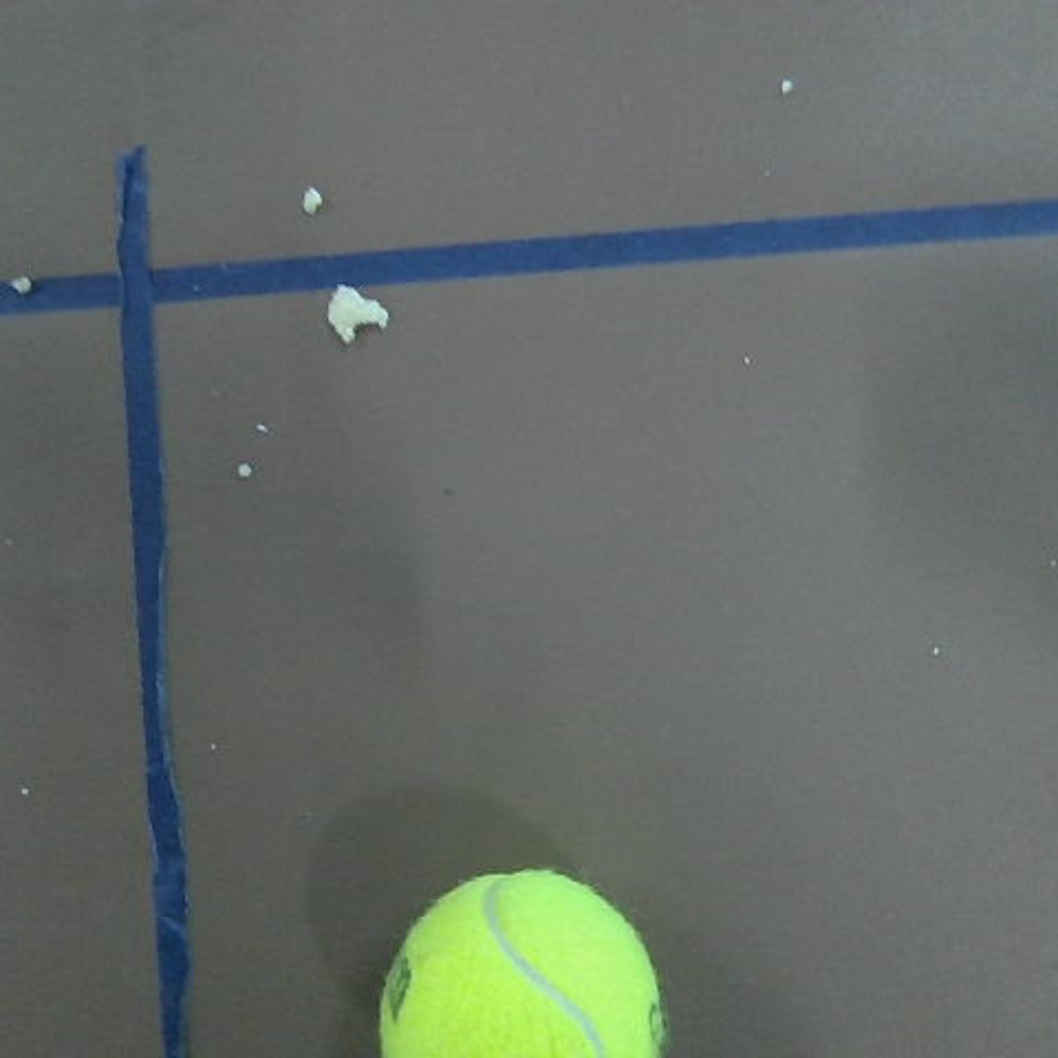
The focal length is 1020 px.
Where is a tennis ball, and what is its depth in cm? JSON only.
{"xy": [519, 968], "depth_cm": 23.1}
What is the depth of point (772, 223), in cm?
28.5
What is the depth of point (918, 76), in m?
0.28
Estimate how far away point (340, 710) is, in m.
0.29
